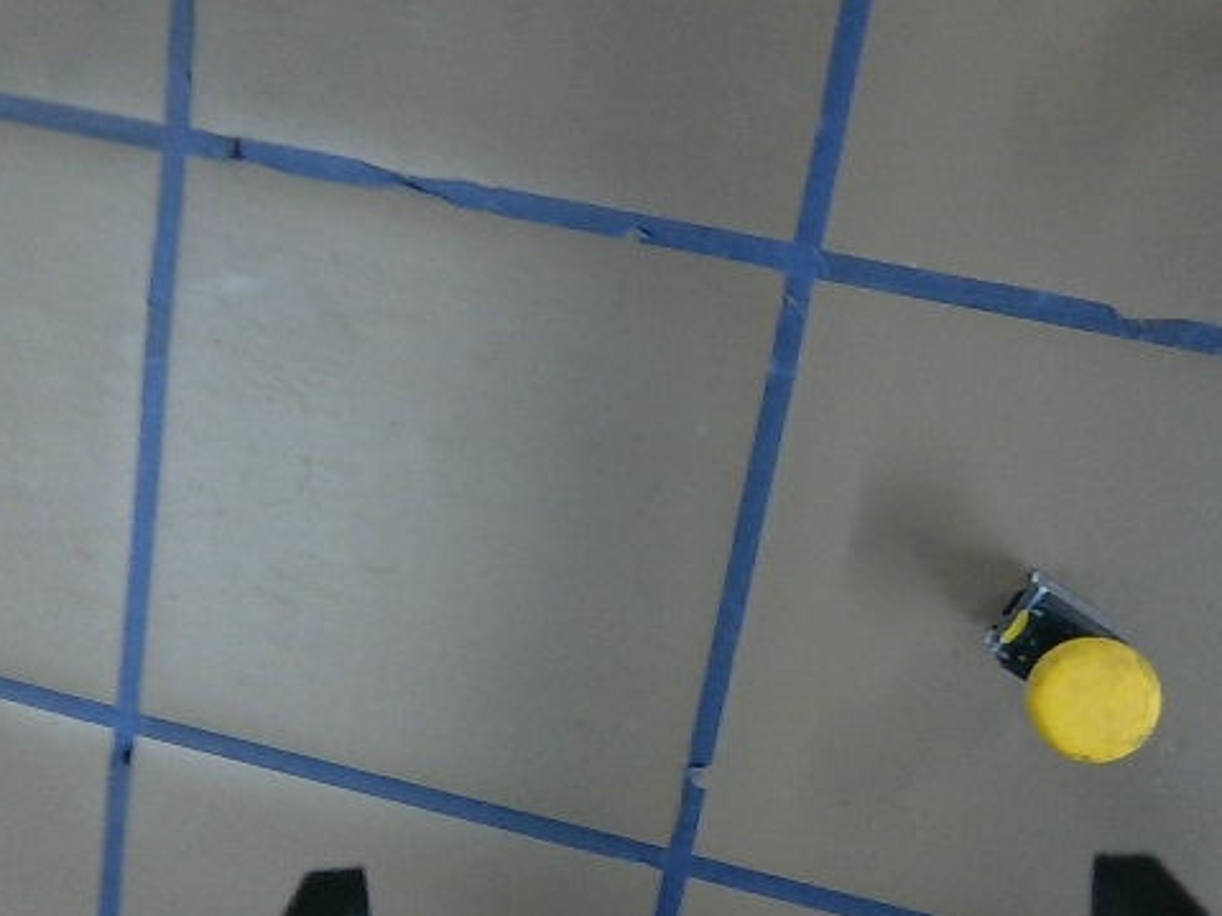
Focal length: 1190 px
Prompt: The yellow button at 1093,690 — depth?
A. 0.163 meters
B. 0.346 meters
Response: B

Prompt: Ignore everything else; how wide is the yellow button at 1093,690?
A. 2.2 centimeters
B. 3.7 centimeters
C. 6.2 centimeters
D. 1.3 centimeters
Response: B

